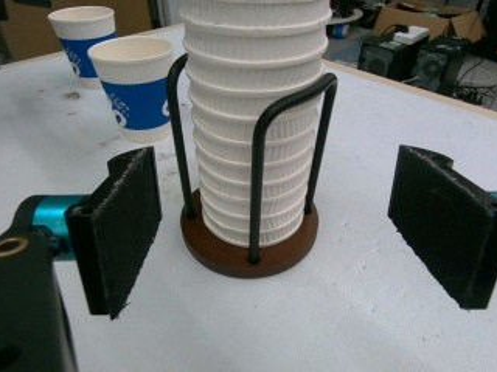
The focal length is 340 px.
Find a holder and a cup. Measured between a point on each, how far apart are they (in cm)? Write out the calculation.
Holder: at (222, 256), depth ≈ 23.1 cm
Cup: at (142, 75), depth ≈ 31.4 cm
Offset across the image ≈ 17.2 cm
Depth offset = 31.4 − 23.1 = 8.3 cm
Total distance = √(offset across the image² + depth offset²) = √(17.2² + 8.3²) = 19.1 cm
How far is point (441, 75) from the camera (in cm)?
160.6
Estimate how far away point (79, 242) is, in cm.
7.3
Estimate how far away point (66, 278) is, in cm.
22.9
